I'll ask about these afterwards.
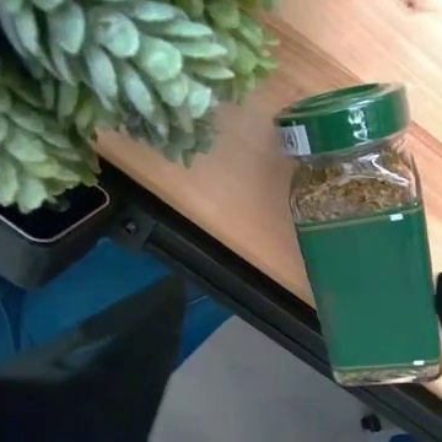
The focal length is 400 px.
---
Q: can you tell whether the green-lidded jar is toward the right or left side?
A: right
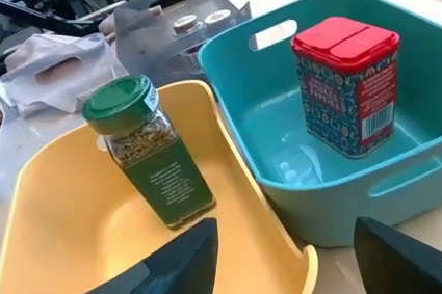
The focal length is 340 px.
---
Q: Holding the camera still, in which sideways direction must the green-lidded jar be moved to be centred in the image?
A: right
